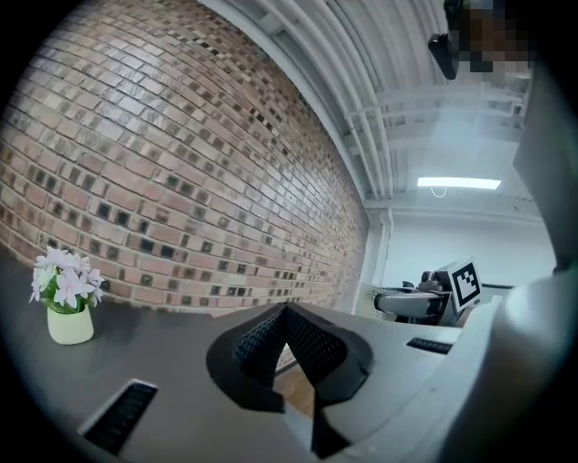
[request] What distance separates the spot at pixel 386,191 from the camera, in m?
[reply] 2.042 metres, roughly.
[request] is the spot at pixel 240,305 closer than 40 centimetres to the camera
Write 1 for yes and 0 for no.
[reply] 0
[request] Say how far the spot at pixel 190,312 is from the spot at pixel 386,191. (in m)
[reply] About 2.813 metres, straight-line.
